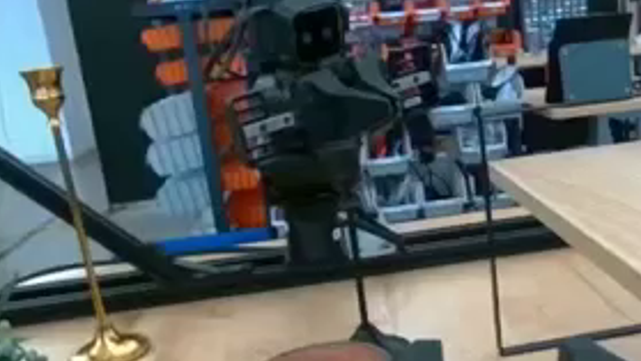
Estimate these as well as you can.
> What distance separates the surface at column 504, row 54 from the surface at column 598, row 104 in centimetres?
35.7
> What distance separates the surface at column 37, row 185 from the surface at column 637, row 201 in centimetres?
58.2
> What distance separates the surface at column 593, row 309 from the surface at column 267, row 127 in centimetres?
30.7
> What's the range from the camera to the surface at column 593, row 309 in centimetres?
59.8
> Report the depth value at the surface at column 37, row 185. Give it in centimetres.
76.1
